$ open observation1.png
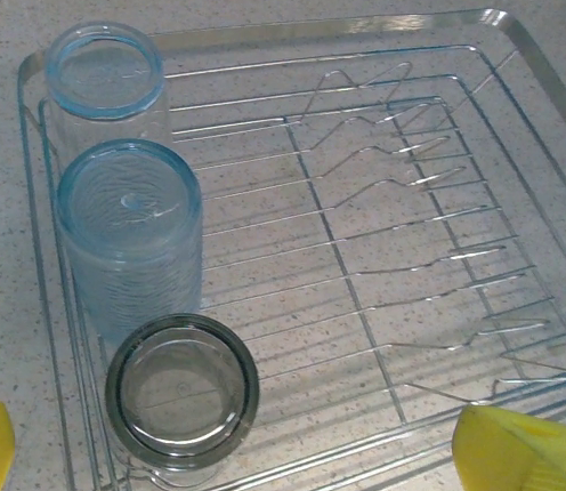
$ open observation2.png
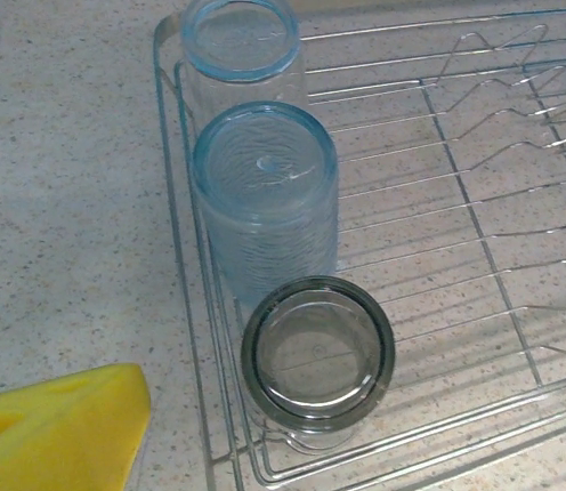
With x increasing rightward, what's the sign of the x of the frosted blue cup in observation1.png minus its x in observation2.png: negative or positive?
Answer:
Negative.
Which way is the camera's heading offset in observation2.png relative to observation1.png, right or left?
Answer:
Left.
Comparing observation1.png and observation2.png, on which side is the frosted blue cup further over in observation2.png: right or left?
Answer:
Right.
